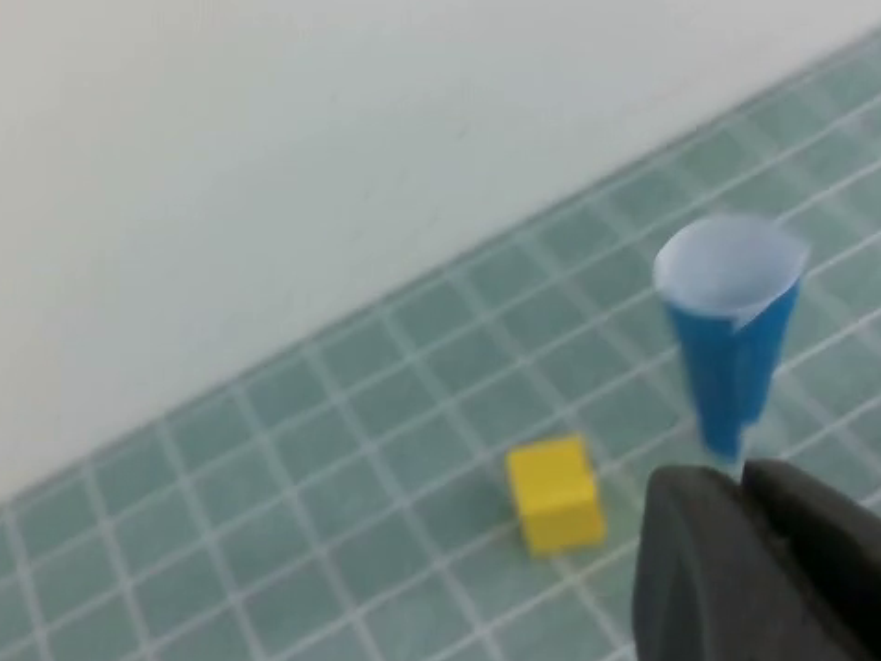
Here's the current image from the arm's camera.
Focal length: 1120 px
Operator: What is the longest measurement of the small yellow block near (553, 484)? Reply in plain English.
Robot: Somewhere around 2.0 inches.
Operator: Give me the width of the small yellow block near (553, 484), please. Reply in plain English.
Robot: That'd be about 1.5 inches.
